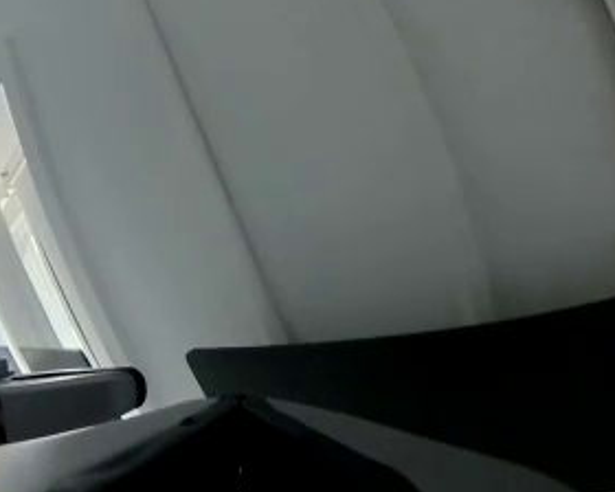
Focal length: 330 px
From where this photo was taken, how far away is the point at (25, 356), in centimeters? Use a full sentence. In this image, the depth of the point at (25, 356) is roughly 101.3 cm.
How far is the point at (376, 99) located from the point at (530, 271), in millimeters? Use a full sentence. A string stretched from the point at (376, 99) to the point at (530, 271) would measure 265 mm.
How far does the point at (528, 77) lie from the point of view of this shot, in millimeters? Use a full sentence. The point at (528, 77) lies at roughly 304 mm from the camera.
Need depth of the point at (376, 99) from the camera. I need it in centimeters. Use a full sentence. The point at (376, 99) is at a depth of 36.9 cm.
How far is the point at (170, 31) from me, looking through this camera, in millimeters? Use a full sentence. Along the camera's viewing axis, the point at (170, 31) is 430 mm out.
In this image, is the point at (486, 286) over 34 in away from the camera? No
